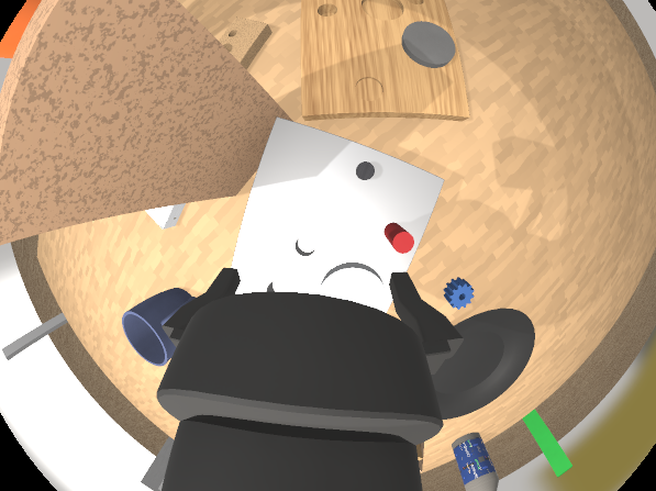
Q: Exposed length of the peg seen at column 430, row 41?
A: 9 millimeters
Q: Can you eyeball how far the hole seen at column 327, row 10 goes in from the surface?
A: 17 millimeters
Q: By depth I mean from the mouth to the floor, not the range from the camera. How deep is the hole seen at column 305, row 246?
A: 10 millimeters
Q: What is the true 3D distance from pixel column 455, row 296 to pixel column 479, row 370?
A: 164 millimeters
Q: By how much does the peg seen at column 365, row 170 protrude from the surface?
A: 10 millimeters
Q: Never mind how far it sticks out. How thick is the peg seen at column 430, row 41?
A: 55 millimeters
